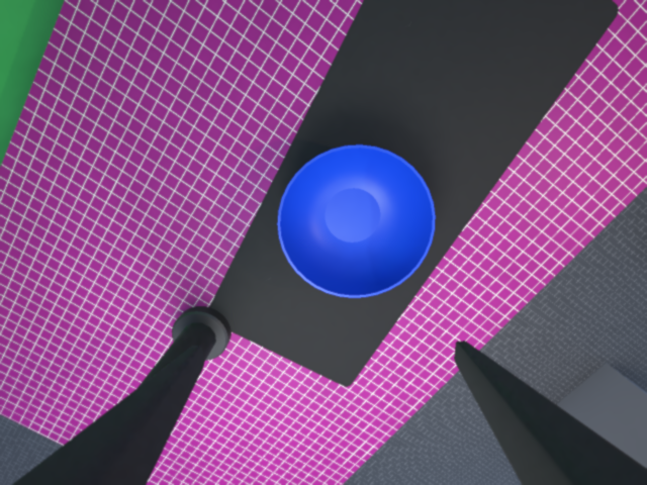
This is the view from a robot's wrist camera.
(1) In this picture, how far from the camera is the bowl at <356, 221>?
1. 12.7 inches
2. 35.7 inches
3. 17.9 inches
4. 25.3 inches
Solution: 3. 17.9 inches
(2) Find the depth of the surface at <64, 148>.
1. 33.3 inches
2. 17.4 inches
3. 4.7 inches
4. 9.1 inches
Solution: 2. 17.4 inches
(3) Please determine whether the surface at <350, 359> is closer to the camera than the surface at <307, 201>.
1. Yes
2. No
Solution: 2. No
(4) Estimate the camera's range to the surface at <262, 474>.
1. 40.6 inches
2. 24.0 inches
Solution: 2. 24.0 inches
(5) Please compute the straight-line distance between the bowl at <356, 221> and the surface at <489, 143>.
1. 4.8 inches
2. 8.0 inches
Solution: 2. 8.0 inches
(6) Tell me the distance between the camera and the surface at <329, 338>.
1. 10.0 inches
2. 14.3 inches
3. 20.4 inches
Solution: 3. 20.4 inches
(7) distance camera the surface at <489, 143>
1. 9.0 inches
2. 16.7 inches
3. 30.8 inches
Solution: 2. 16.7 inches
